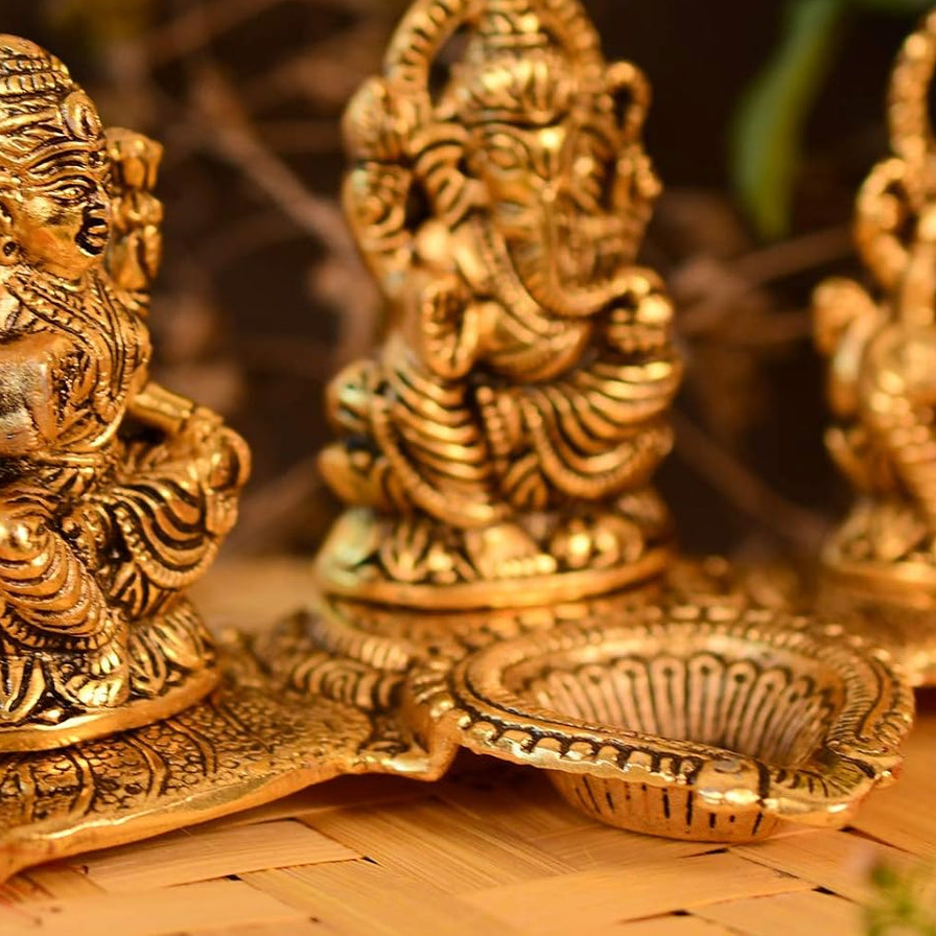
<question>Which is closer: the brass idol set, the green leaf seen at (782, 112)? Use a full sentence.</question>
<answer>Comparing how far the brass idol set and the green leaf seen at (782, 112) are from the camera, the nearer is the brass idol set.</answer>
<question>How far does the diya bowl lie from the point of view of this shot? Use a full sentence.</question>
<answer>Seen from the camera, the diya bowl lies at a depth of 35 centimetres.</answer>
